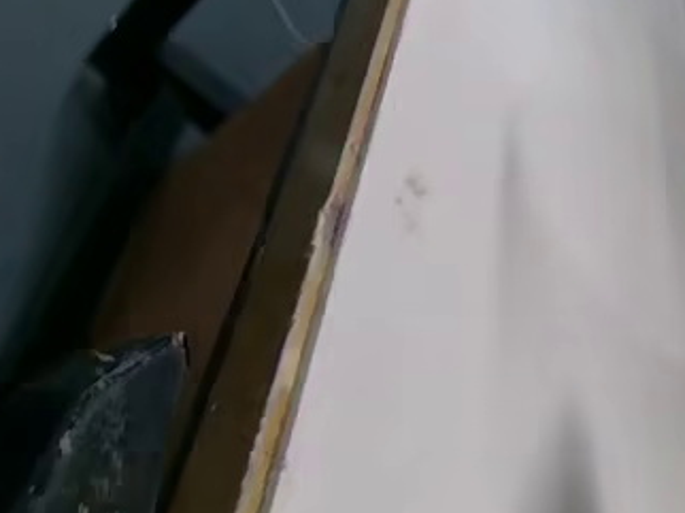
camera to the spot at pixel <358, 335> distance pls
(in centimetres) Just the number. 11.0
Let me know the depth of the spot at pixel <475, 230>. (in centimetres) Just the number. 13.5
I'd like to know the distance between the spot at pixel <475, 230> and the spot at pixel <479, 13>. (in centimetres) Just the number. 5.2
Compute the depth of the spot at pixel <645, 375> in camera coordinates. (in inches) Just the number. 5.8
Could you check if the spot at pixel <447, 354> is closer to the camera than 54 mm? No
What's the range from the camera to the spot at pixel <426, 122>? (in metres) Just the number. 0.139
